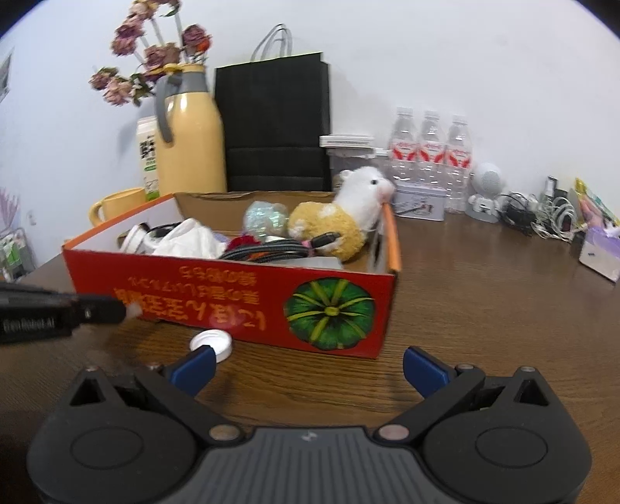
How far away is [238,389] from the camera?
0.580 feet

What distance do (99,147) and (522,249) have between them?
1242 millimetres

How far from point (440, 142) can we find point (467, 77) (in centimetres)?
19.2

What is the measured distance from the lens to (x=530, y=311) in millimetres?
248

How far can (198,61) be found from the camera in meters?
0.394

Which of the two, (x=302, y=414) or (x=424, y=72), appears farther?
(x=424, y=72)

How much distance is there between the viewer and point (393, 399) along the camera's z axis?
0.169 m

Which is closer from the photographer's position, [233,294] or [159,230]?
[233,294]

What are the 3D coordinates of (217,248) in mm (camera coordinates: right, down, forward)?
(-102, -35, 306)

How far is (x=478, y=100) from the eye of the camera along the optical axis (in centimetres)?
48.7

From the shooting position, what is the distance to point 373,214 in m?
0.313

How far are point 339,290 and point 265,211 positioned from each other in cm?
21.3

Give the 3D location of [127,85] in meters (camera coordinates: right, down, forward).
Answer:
(-0.407, -0.432, 0.432)

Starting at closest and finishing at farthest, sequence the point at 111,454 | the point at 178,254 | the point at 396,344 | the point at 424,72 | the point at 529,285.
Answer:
the point at 111,454 → the point at 396,344 → the point at 178,254 → the point at 529,285 → the point at 424,72

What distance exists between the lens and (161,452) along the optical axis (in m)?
0.044

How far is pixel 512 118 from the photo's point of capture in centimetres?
48.0

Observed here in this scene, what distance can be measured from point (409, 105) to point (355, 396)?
627 mm

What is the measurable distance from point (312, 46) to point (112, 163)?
74.4 cm

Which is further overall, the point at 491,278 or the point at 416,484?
the point at 491,278

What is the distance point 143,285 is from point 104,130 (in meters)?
0.920

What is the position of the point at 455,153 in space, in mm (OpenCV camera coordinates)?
(311, -270, 519)

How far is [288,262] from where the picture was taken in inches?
9.55

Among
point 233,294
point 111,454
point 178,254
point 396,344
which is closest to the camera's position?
point 111,454
